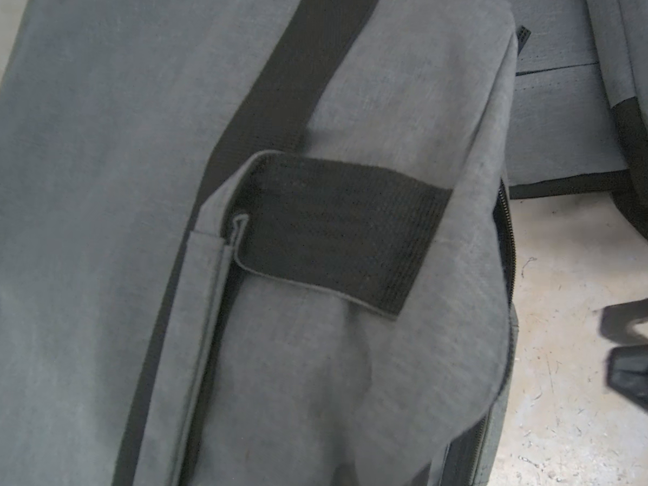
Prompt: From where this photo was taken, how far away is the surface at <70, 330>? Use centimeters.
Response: Approximately 13.6 centimeters

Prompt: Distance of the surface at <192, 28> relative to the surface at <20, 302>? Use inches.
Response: Approximately 4.9 inches

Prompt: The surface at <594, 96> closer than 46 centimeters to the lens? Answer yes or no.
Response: Yes

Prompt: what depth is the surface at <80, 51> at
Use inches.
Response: Approximately 6.9 inches

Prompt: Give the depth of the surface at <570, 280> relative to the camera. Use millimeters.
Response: Approximately 256 millimeters

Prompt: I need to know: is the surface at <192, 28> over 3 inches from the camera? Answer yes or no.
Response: Yes

